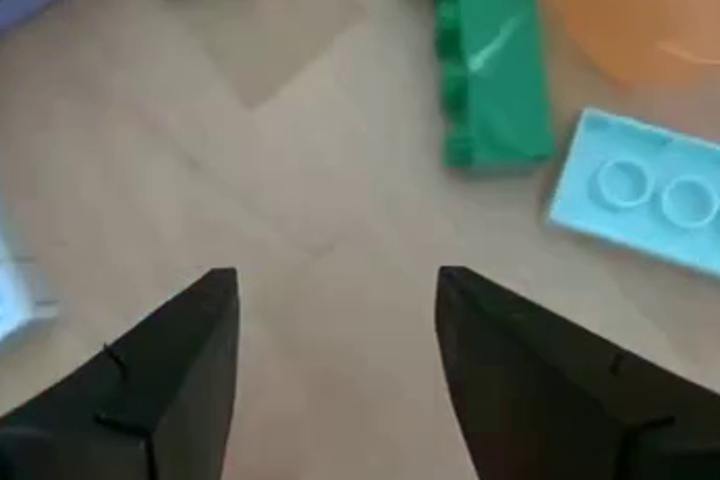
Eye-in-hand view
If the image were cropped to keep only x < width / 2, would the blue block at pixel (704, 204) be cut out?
Yes.

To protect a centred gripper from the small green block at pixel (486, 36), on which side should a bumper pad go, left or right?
Right.

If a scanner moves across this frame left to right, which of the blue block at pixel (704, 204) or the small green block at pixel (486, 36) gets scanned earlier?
The small green block.

